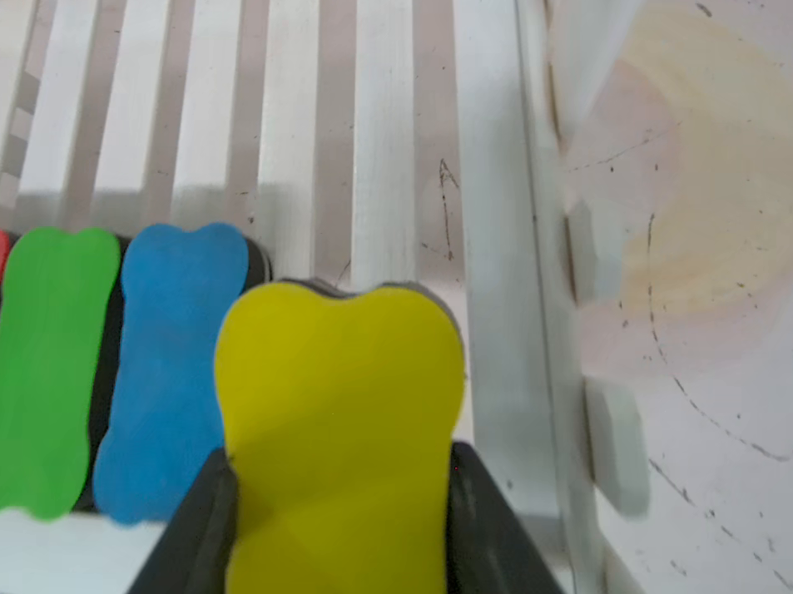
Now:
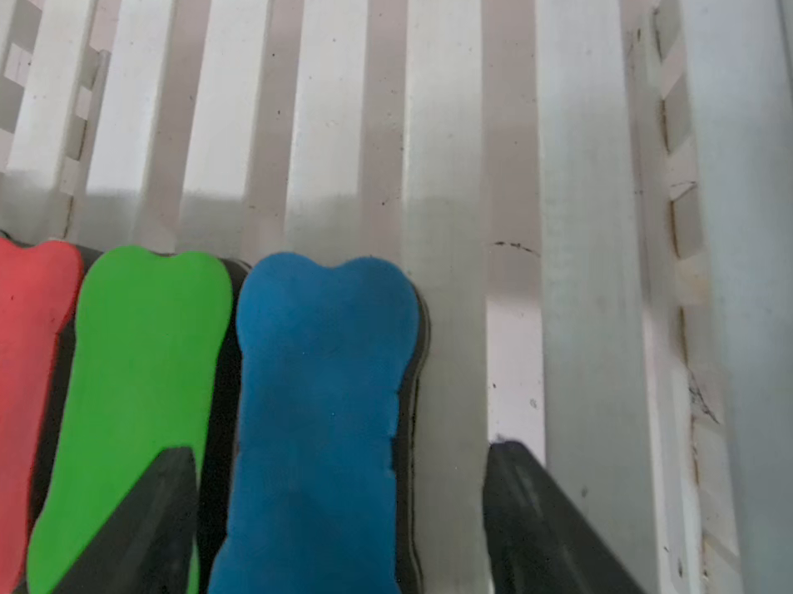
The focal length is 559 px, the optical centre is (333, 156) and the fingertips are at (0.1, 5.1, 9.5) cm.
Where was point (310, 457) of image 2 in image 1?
[170, 366]
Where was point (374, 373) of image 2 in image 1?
[217, 302]
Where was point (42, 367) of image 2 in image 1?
out of view
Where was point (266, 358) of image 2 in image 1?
[142, 299]
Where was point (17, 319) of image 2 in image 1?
out of view
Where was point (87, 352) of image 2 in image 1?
[10, 307]
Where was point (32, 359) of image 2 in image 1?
out of view
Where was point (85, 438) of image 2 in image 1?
[8, 370]
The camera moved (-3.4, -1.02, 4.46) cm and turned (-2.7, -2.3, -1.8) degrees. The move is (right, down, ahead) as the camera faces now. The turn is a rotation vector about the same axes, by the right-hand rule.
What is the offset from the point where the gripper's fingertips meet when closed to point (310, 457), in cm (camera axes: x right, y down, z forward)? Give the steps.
Match in image 1: (170, 366)
Lens distortion: small
With the camera's turn undone = (170, 366) rotated by (2.7, 2.3, 1.8) degrees = (191, 330)
Shift in y = 330 - 457 = -127 px
Pixels from centre = 330 - 156 = 174 px
Depth = (focal length * move down - pixels from centre * move ahead) / shift = (559 * (-1.02) - 174 * 4.46) / (-127) = (-570.18 - 776.04) / (-127) = -1346.22 / (-127) = 10.6 cm
Right of the camera ~ -0.4 cm
Down from the camera ~ 5.3 cm
From the fingertips = (right, down, depth) - fingertips = (-0.4, 5.3, 10.6) - (0.1, 5.1, 9.5) = (-0.5, 0.2, 1.1) cm
Is that point where the fingertips would close? maybe
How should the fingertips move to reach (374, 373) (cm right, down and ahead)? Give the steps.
Match in image 1: (217, 302)
Lens distortion: small
With the camera's turn undone = (217, 302) rotated by (2.7, 2.3, 1.8) degrees = (237, 270)
Shift in x = 237 - 374 = -137 px
Pixels from centre = 237 - 333 = -96 px
Depth = (focal length * move right - pixels from centre * move ahead) / shift = (559 * (-3.4) - (-96) * 4.46) / (-137) = (-1900.6 - (-428.16)) / (-137) = -1472.44 / (-137) = 10.7 cm
Right of the camera ~ 0.8 cm
Down from the camera ~ 3.9 cm
From the fingertips = (right, down, depth) - fingertips = (0.8, 3.9, 10.7) - (0.1, 5.1, 9.5) = (0.7, -1.2, 1.2) cm
Is that point where the fingertips would close? no
